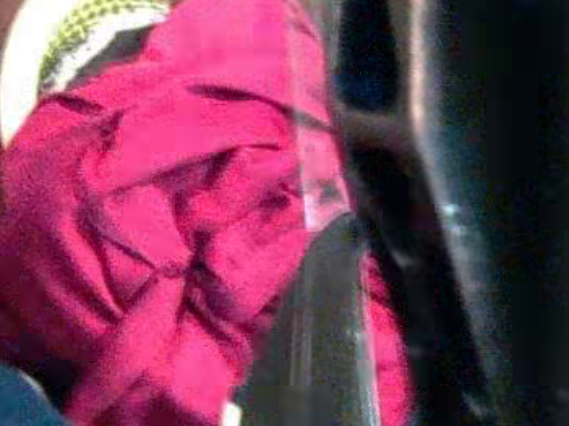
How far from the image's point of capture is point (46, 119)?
32.8cm

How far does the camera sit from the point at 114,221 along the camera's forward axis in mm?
306

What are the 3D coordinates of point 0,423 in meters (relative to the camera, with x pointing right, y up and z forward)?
(-0.079, -0.058, 0.197)

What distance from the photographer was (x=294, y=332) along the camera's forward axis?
80mm

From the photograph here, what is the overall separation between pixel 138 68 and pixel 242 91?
5.8 cm

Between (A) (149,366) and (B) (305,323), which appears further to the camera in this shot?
(A) (149,366)

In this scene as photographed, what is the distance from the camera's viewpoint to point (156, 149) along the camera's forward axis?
319mm

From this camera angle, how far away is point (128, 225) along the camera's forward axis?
1.007 ft

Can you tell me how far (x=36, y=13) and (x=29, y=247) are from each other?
0.135 m

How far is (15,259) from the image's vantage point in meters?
0.315

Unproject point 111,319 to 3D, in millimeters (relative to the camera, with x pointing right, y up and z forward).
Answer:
(-77, -47, 305)

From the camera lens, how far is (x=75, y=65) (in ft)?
1.256

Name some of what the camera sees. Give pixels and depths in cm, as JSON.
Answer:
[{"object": "red clothes", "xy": [167, 248], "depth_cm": 30.7}]

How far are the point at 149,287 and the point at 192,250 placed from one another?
1.00 inches

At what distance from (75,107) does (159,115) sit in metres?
0.043

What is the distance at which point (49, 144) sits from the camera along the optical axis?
12.67 inches

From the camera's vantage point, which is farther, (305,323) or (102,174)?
(102,174)
